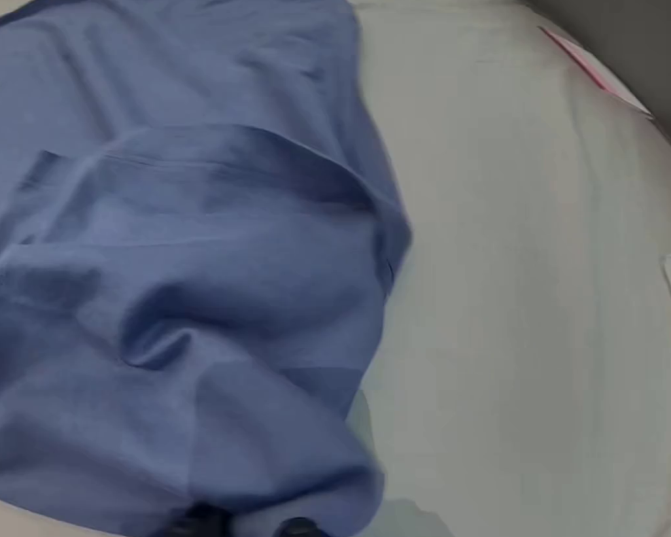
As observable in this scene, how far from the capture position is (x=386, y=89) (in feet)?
0.76

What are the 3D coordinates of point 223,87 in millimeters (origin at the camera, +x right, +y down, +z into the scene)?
(-61, -112, 205)

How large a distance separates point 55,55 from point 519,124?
1.157 ft

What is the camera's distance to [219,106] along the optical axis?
0.646 ft

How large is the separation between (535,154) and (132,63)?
276 millimetres

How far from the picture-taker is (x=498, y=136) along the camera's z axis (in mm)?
230

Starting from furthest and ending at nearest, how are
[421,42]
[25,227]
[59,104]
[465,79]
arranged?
1. [421,42]
2. [465,79]
3. [59,104]
4. [25,227]

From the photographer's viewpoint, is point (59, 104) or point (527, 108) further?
point (527, 108)

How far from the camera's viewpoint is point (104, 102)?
19.1 cm

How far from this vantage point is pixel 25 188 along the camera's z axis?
15.2 centimetres

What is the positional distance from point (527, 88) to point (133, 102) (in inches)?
12.80

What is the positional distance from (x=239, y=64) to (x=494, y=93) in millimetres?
193

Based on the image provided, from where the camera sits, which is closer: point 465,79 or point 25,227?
point 25,227

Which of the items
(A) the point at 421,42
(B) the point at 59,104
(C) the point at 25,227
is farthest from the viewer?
(A) the point at 421,42

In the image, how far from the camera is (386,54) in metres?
0.26

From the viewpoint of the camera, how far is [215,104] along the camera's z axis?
197 mm

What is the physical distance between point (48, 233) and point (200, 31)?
19.1 cm

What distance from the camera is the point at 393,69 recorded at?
0.818ft

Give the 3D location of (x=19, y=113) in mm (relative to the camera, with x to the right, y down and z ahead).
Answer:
(-207, -126, 185)

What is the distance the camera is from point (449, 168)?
0.20 meters

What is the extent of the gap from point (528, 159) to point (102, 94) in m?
0.27

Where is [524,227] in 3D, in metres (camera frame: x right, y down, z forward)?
(0.104, -0.026, 0.191)

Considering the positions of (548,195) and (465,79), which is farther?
(465,79)
